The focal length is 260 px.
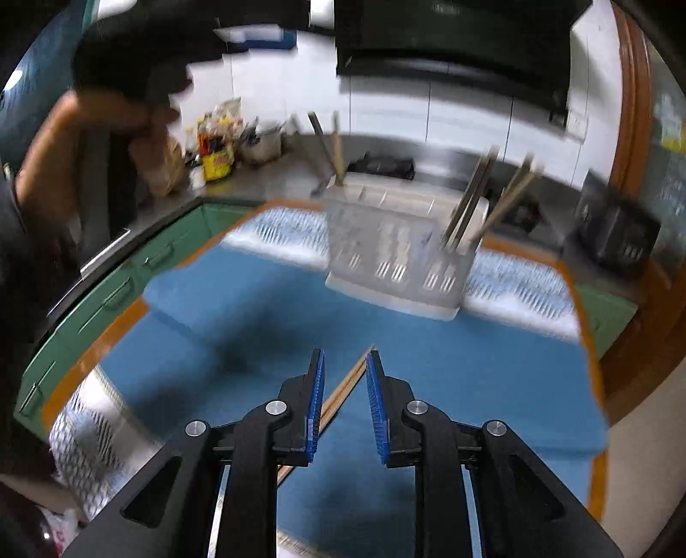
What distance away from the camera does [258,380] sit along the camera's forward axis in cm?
27.5

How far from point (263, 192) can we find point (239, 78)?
833 mm

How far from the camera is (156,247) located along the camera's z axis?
707 millimetres

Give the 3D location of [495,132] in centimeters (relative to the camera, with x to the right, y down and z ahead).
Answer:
(58.8, -61.2, 74.8)

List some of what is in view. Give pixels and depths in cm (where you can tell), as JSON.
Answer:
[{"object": "blue mat", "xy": [492, 377], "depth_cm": 25.5}, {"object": "table", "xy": [96, 354]}]

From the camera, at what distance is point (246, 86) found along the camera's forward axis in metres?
0.963

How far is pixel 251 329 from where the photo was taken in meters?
0.320

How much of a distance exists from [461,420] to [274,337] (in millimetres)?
232

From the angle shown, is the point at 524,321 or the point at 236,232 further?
the point at 236,232

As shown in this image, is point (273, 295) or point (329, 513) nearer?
point (329, 513)

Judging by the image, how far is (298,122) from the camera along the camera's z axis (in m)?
1.027

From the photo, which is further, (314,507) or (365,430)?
(365,430)

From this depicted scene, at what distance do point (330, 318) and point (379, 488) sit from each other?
0.211m

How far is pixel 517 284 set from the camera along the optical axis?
1.215 ft

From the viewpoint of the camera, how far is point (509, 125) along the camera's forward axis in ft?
2.309

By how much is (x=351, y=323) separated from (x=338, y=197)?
153mm

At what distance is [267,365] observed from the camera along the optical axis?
28.0cm

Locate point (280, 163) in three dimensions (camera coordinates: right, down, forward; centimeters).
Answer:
(-26.6, -55.8, 103.1)
